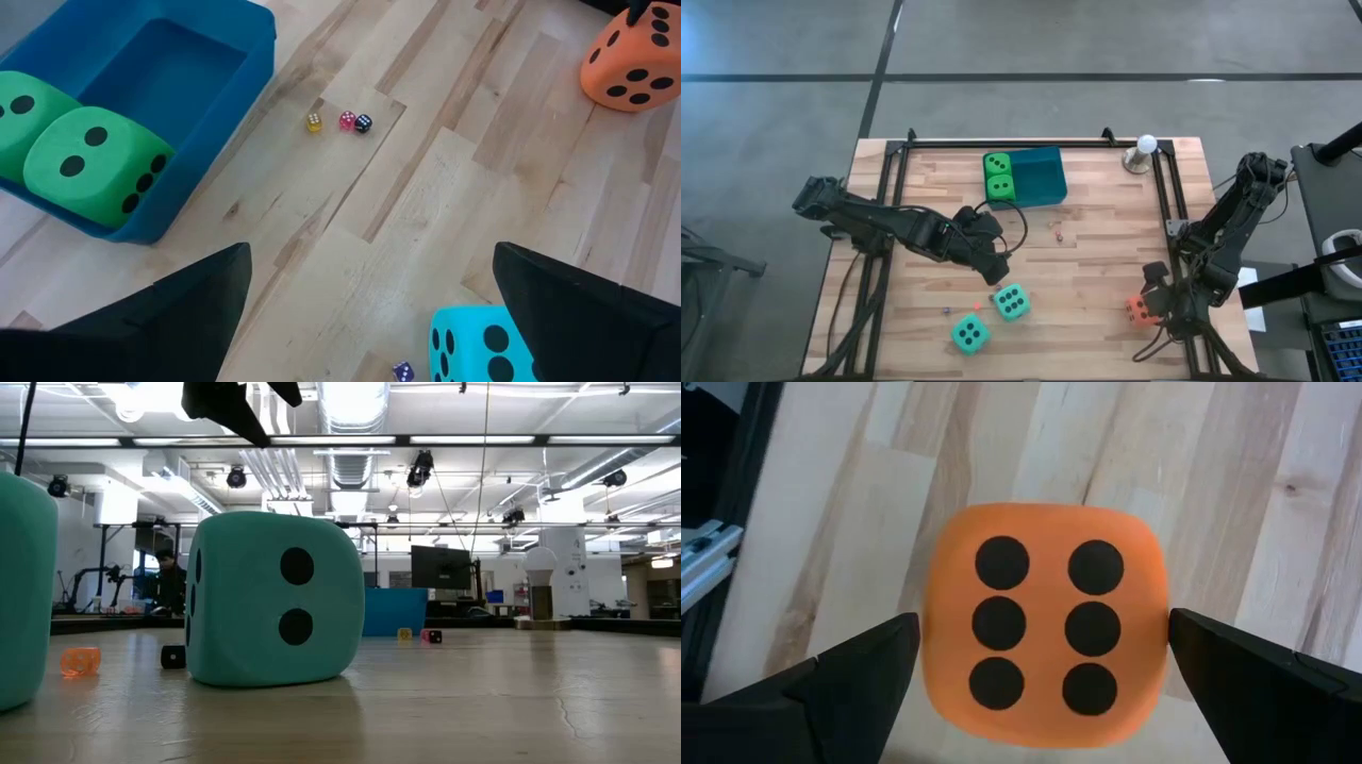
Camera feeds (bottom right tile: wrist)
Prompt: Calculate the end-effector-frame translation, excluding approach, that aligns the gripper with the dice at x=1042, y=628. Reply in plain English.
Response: To center the dice at x=1042, y=628 on the tool axis, the gripper moves 0.003 meters left and 0.001 meters up.

